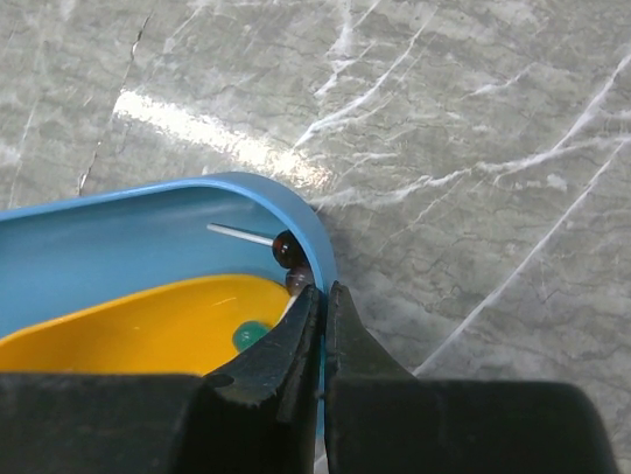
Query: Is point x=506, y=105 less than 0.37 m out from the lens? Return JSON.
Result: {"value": true}
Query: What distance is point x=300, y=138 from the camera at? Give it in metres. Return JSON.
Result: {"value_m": 0.204}
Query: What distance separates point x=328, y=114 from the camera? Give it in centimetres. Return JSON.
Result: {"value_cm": 20.2}
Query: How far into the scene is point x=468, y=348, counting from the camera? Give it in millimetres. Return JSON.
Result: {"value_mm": 192}
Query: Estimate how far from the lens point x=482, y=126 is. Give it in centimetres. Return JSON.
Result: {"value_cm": 19.2}
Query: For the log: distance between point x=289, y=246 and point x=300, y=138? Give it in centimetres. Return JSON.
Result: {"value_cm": 5.4}
